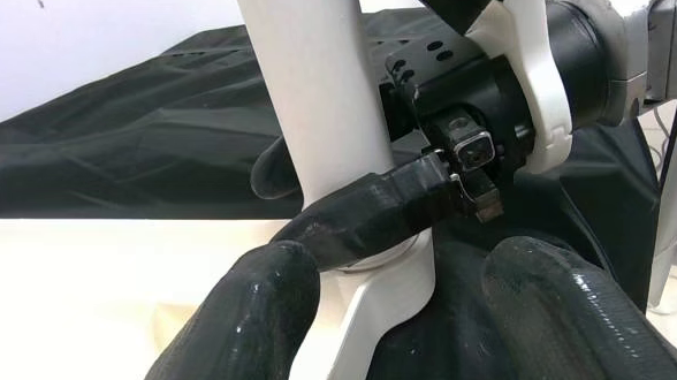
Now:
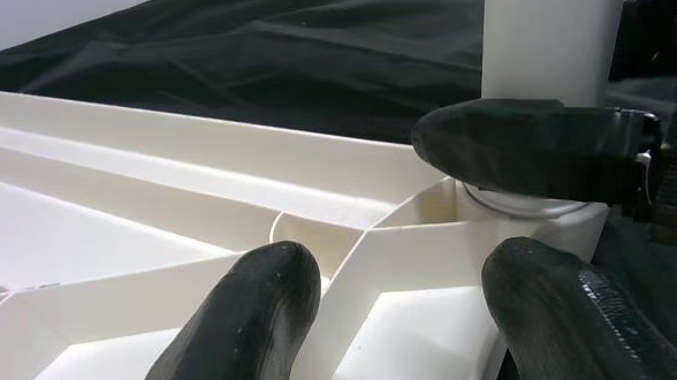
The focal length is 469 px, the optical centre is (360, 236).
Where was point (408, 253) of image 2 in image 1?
hidden
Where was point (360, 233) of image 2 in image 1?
hidden
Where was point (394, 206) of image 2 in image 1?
hidden
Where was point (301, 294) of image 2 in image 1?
on the gripper
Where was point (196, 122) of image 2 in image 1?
[94, 224]
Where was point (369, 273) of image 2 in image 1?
hidden
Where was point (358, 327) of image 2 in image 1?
out of view
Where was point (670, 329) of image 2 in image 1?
hidden
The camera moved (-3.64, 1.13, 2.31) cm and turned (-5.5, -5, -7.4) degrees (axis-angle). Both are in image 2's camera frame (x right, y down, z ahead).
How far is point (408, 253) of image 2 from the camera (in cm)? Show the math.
In image 1: hidden, so can't triangulate
Depth by eye ≈ 18.3 cm
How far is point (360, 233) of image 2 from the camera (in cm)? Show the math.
In image 1: hidden, so can't triangulate
Depth by eye ≈ 19.5 cm
